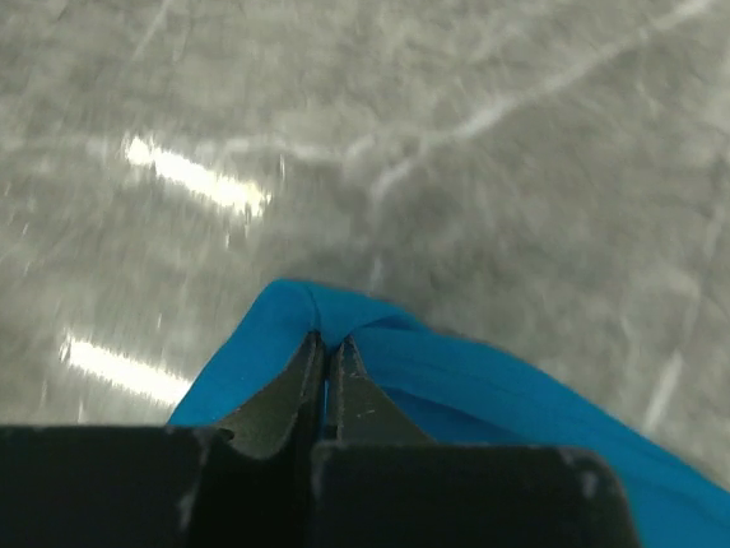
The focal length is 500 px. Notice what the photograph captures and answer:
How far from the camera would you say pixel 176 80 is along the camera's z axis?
0.17 metres

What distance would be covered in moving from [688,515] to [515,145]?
0.580 feet

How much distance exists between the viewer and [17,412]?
0.17 m

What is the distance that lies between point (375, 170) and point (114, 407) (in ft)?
0.42

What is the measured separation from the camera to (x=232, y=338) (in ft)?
0.59

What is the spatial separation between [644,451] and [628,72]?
15.2 cm

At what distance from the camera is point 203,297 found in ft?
0.58

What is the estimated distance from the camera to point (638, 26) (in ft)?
0.61

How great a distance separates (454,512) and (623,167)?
0.640 feet

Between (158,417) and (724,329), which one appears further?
(724,329)

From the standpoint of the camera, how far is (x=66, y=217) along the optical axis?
6.65 inches

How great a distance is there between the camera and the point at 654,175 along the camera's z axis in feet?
0.64

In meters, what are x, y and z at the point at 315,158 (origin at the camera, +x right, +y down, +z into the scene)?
(-0.018, -0.041, 0.178)

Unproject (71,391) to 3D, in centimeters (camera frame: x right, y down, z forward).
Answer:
(-10.6, 4.3, 17.5)

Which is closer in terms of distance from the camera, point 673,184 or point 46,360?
point 46,360

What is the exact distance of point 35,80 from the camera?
16.3cm

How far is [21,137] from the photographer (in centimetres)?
16.5

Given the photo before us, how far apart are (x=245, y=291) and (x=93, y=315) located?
54 millimetres

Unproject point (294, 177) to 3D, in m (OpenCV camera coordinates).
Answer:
(-0.025, -0.034, 0.177)

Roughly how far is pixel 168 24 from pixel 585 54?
0.15m
